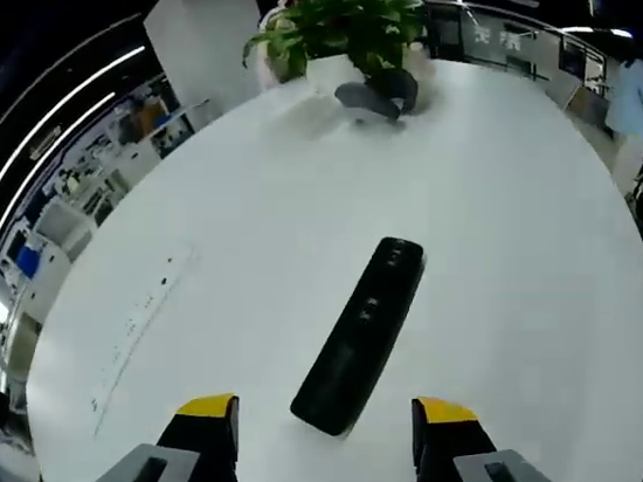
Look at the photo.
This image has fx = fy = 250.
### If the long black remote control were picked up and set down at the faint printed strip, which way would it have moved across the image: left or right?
Left.

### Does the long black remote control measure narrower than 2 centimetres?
No.

